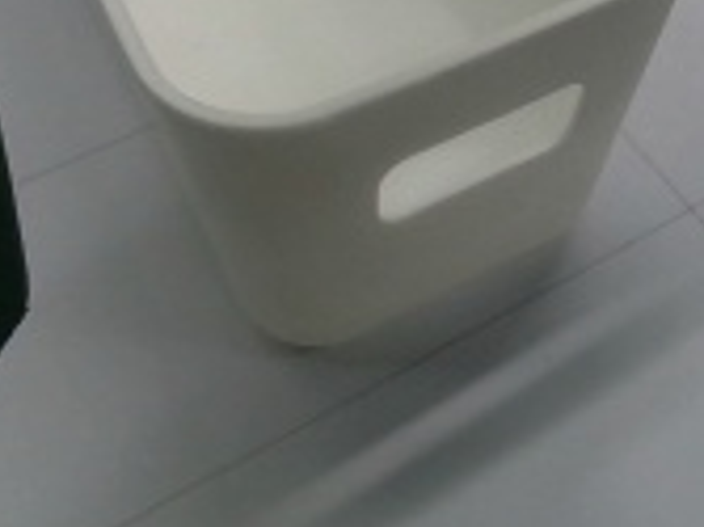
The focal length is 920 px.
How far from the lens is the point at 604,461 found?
0.640 ft

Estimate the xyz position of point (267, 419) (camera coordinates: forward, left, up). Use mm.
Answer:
(205, 18, -34)

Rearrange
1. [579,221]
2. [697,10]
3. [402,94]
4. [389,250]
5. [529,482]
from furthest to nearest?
[697,10], [579,221], [529,482], [389,250], [402,94]

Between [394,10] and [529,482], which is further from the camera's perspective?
[394,10]

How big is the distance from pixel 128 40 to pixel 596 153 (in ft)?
0.322

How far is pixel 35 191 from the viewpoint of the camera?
237 millimetres

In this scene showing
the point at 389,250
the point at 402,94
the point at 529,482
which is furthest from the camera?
the point at 529,482

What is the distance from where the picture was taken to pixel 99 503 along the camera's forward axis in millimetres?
199

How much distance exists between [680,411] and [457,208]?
7.2 centimetres

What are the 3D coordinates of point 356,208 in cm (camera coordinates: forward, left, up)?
(15.3, -0.1, 0.9)

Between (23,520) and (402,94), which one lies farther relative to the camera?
(23,520)

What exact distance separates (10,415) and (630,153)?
0.161 metres

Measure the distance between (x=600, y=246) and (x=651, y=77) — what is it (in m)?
0.056

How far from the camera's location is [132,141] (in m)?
0.243

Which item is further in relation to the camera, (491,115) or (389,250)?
(389,250)

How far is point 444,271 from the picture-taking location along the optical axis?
0.649ft

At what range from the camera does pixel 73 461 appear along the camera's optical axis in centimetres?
20.3

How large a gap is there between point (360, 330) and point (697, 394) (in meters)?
0.076

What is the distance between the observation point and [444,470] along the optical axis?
0.197m

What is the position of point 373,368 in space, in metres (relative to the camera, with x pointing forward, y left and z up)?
(0.208, -0.005, -0.023)

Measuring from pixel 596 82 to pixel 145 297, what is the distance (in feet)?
0.391

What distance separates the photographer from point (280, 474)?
199 mm

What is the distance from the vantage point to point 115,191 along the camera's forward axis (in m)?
0.236
